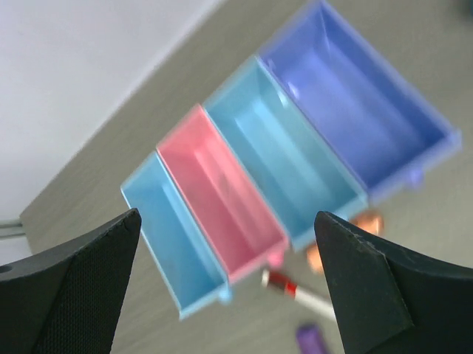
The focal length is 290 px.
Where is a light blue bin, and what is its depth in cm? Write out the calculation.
Position in the image: (194, 276)
Edges: (142, 165), (206, 305)
Span in pixels = √((206 − 142)² + (305 − 165)²) = 154 px
Real span ≈ 17.6 cm
Distance from the camera = focal length × real span ÷ span in pixels = 290 × 17.6 ÷ 154 = 33.1 cm
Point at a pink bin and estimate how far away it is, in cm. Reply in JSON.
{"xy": [247, 237], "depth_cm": 35.1}
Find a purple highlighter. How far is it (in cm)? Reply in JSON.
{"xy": [311, 343], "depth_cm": 30.7}
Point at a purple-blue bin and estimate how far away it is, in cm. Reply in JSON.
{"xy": [388, 136], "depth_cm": 28.7}
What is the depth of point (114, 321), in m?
0.114
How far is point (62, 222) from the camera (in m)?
0.508
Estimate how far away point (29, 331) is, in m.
0.066
